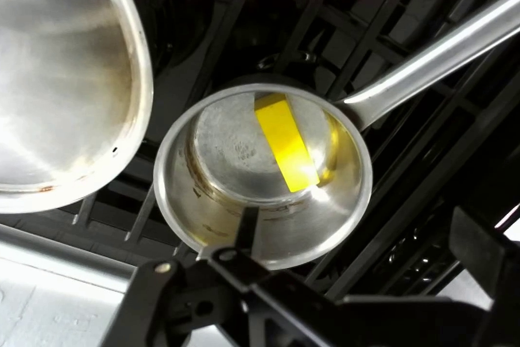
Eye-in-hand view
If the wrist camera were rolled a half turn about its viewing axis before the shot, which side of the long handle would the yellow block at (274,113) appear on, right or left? right
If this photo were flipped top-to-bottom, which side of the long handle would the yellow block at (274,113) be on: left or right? left
